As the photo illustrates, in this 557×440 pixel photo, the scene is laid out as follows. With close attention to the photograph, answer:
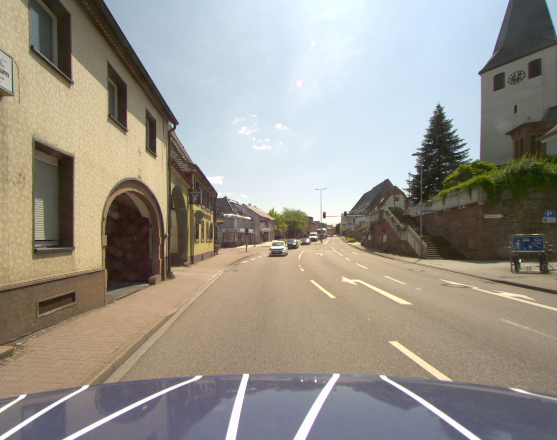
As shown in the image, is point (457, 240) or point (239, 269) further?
point (457, 240)

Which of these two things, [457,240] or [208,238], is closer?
[208,238]

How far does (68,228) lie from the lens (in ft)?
14.5

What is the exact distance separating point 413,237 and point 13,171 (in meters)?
26.3

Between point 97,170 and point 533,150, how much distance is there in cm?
2986

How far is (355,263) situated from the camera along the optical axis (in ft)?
61.1

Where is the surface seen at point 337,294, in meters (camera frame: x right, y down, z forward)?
(1.67, 2.22, 7.97)

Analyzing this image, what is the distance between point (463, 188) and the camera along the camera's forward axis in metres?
21.8

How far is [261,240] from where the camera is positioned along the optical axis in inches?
2553

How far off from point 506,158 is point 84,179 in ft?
152

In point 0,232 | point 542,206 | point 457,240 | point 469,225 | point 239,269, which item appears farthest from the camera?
point 457,240

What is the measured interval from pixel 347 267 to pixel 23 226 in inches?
585

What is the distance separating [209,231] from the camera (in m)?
21.9

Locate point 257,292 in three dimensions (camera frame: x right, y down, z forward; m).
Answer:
(-0.73, 2.35, 8.52)

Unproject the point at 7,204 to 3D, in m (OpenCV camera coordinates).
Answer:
(-3.71, -0.21, 3.23)

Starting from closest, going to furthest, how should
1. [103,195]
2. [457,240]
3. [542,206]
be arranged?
[103,195] < [542,206] < [457,240]

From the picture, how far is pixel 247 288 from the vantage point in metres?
8.98

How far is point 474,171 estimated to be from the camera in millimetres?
28166

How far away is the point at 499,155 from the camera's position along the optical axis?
38.4 meters

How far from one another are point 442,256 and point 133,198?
22727 millimetres

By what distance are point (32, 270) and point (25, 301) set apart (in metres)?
0.48

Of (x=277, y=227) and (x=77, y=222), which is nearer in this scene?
(x=77, y=222)

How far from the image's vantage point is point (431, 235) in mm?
28032
